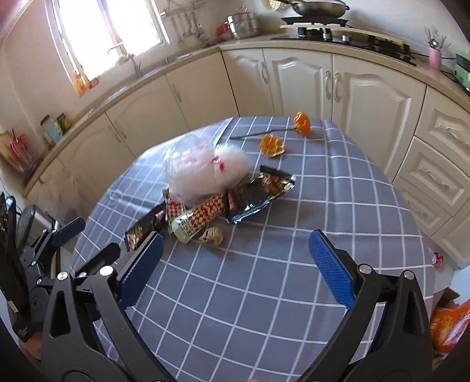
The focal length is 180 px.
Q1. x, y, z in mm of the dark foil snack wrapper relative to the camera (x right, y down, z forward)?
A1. 29, 11, 212

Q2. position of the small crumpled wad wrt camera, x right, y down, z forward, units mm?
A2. -27, 59, 191

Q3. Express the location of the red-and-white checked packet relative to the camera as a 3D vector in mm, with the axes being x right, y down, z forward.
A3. -40, 41, 211

